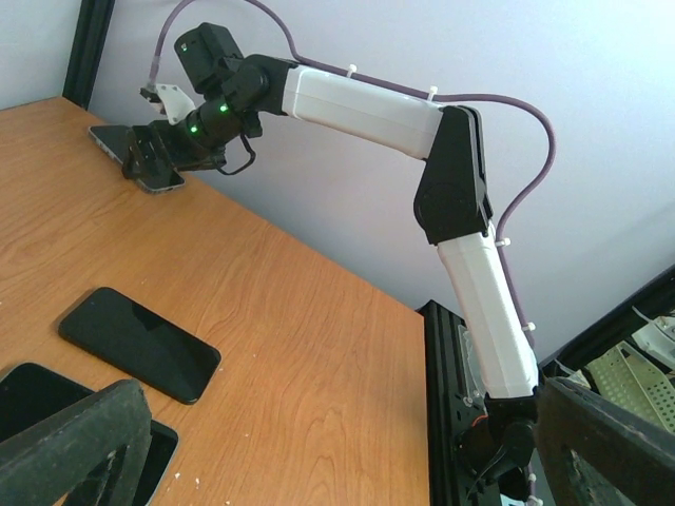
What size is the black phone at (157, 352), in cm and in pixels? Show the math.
Physical size: about 14.7 cm
Edges: (76, 306), (208, 382)
Size in the image = sqrt((208 - 76)^2 + (382 - 306)^2) = 152 px
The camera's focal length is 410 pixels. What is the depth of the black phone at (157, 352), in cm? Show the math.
Distance from the camera = focal length * physical size / size in the image = 410 * 14.7 / 152 = 39.7 cm
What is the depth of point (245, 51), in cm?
62.3
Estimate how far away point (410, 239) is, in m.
0.743
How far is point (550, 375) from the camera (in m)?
0.811
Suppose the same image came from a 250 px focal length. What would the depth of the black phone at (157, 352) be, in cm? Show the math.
Distance from the camera = focal length * physical size / size in the image = 250 * 14.7 / 152 = 24.2 cm
